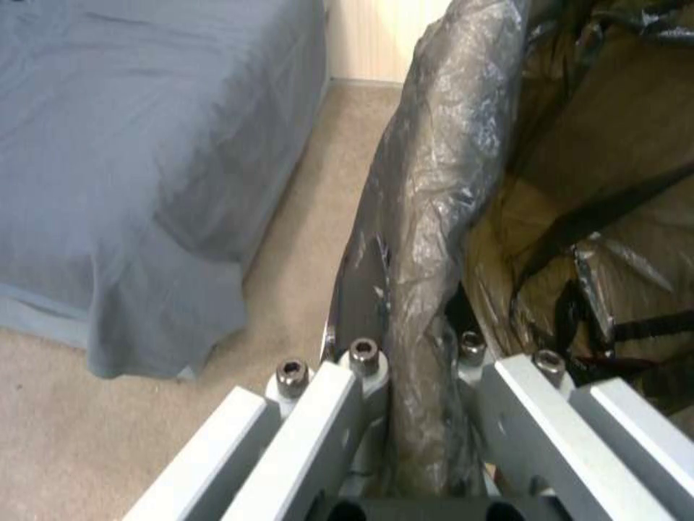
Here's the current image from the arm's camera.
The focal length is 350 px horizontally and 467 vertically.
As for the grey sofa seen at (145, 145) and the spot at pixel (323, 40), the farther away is the spot at pixel (323, 40).
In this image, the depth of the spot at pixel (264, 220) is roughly 606 millimeters.
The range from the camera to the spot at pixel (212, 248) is 459 millimeters.
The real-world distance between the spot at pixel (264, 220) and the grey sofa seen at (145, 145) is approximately 224 millimeters.
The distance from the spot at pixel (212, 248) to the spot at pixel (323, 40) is 505 millimeters.
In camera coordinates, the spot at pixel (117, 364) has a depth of 398 millimeters.
